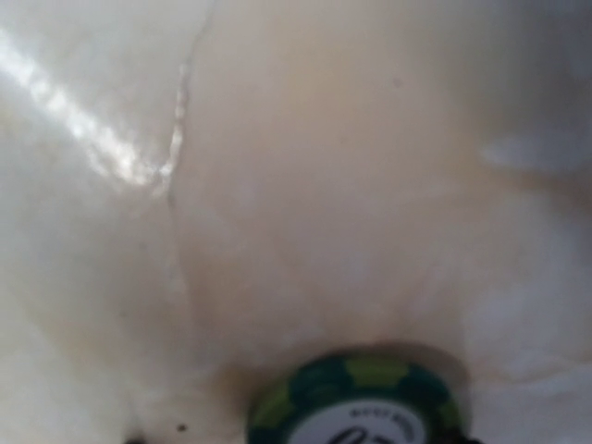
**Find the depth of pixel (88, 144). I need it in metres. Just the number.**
0.064

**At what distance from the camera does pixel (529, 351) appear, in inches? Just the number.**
3.2

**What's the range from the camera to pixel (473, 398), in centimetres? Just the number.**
8.6

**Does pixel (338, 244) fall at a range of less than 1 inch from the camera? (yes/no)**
No

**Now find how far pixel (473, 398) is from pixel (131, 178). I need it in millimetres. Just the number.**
75

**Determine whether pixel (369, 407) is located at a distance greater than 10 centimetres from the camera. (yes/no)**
No

